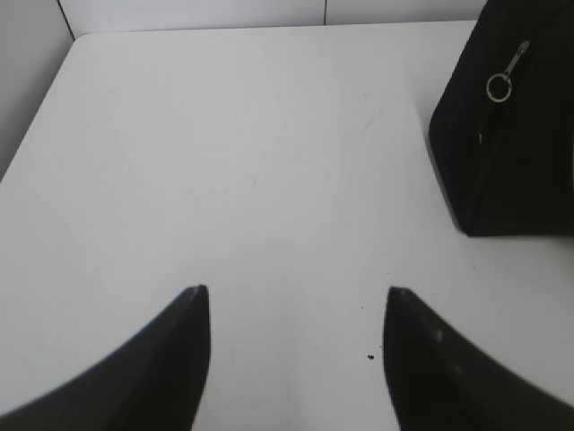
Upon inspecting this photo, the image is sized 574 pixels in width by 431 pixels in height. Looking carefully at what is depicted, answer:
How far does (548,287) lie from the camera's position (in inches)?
13.65

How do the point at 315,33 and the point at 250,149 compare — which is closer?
the point at 250,149

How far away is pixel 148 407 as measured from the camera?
7.5cm

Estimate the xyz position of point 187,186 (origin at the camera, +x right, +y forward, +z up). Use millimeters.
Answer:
(-98, 421, 16)

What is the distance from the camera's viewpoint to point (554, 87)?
29.4 centimetres

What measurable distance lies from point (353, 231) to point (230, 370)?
154 mm

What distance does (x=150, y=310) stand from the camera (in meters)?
0.335

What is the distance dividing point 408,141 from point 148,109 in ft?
0.959

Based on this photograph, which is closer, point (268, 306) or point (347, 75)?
point (268, 306)

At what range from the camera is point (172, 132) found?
1.563ft

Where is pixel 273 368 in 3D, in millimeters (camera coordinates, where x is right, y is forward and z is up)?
(-12, 305, -114)

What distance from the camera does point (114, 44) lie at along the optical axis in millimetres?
604

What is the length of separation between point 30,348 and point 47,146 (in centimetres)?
22.8

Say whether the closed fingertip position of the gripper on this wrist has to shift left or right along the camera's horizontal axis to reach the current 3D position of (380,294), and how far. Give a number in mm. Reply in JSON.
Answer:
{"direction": "right", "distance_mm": 68}

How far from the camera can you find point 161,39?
2.012 feet

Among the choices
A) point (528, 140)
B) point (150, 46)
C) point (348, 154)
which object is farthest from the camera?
point (150, 46)

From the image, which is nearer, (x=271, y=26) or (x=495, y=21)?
(x=495, y=21)

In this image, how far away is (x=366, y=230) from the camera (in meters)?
0.385

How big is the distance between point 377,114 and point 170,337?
1.452 ft

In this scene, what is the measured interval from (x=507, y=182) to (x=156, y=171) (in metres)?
0.314

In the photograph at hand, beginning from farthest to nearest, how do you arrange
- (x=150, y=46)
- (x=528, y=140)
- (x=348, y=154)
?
(x=150, y=46)
(x=348, y=154)
(x=528, y=140)

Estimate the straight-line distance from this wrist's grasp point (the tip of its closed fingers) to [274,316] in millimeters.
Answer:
217

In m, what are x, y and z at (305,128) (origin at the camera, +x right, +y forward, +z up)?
(0.017, 0.479, 0.081)

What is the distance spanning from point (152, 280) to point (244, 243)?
7.9cm

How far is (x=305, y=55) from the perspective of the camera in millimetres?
585

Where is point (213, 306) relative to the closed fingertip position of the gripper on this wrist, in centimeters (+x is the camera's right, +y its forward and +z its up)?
(-6.1, 21.6, -4.6)

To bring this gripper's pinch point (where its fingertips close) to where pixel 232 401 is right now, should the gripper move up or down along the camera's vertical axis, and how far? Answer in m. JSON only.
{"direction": "down", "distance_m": 0.097}
